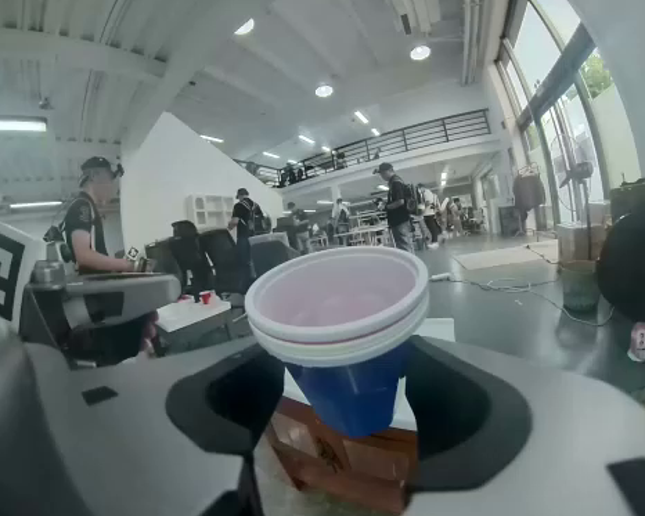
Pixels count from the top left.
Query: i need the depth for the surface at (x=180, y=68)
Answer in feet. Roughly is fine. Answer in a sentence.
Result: Measured from the camera, the surface at (x=180, y=68) is 4 feet away.
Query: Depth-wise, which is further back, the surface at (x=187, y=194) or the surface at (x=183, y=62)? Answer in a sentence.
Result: When the surface at (x=187, y=194) and the surface at (x=183, y=62) are compared by camera distance, the farther is the surface at (x=187, y=194).
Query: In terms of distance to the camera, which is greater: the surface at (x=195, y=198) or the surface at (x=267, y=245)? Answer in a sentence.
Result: Comparing the surface at (x=267, y=245) and the surface at (x=195, y=198), the more distant object is the surface at (x=195, y=198).
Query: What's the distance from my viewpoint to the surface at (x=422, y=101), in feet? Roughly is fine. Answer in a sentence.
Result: The surface at (x=422, y=101) lies at roughly 15 feet from the camera.
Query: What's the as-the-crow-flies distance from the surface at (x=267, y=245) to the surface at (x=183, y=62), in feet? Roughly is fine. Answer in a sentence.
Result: As the crow flies, the surface at (x=267, y=245) to the surface at (x=183, y=62) is 6 feet.
